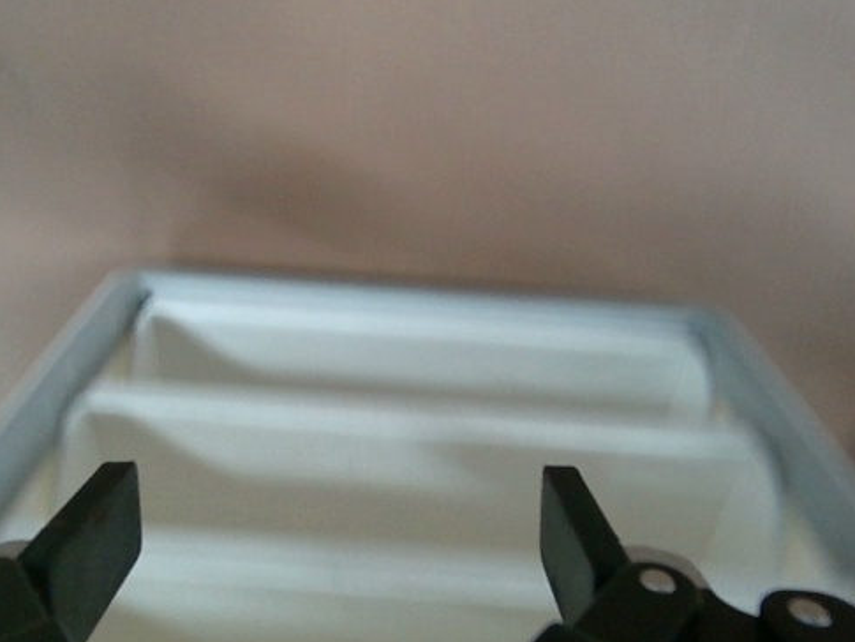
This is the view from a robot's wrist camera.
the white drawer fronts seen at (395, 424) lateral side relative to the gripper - Right
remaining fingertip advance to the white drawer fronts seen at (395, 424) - 8 centimetres
